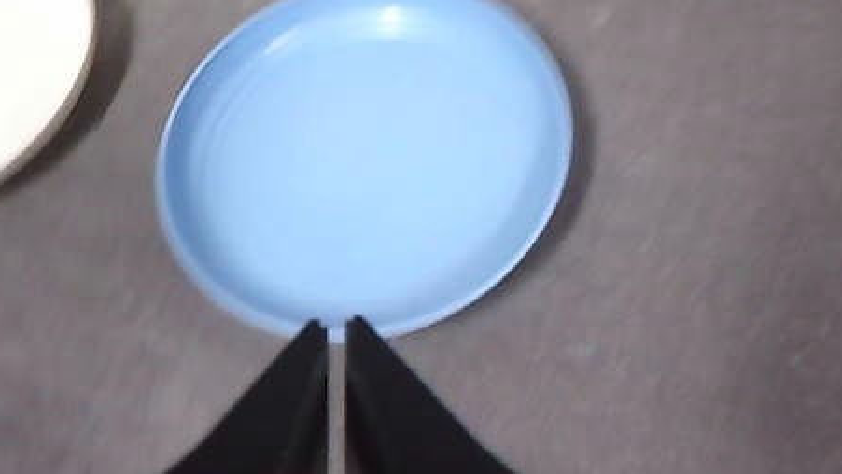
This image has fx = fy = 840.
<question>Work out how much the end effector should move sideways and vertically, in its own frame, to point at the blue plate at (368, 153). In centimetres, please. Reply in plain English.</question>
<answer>Move 1.8 cm right and 8.3 cm down.</answer>
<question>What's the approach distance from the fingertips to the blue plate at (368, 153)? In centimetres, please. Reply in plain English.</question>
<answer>Approx. 28.2 cm.</answer>
